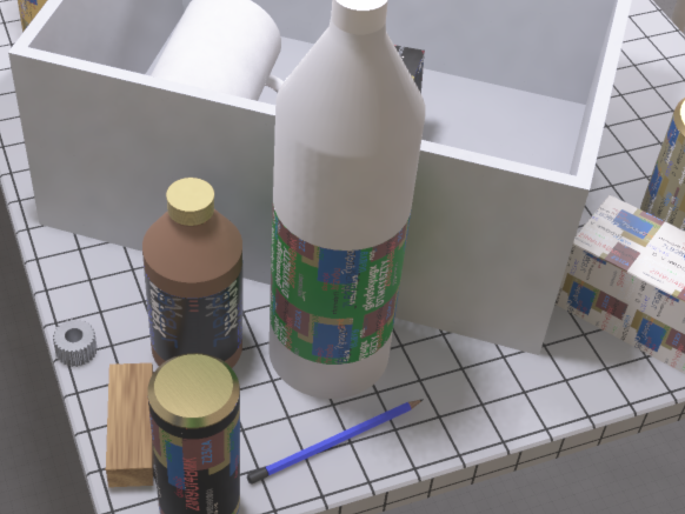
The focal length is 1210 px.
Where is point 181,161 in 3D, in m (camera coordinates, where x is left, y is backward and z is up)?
(0.113, -0.850, 0.067)

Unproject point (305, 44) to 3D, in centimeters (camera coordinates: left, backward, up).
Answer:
(3.4, -111.6, 19.6)

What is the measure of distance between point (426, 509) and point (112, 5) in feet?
2.75

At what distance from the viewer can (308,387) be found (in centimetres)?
84.5

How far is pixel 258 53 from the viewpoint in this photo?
90.8cm

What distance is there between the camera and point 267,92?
1066 mm

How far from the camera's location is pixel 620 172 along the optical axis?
3.375 ft

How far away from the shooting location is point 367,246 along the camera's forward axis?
2.423 feet

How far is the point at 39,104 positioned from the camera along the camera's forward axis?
2.785 ft

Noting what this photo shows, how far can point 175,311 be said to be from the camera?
79.7 cm

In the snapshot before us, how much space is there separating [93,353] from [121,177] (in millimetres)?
131

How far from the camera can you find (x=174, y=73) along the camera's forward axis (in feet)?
2.85

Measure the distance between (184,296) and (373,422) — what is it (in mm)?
160

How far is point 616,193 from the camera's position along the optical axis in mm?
1011

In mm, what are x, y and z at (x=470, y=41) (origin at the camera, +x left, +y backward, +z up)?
(-112, -1067, 189)
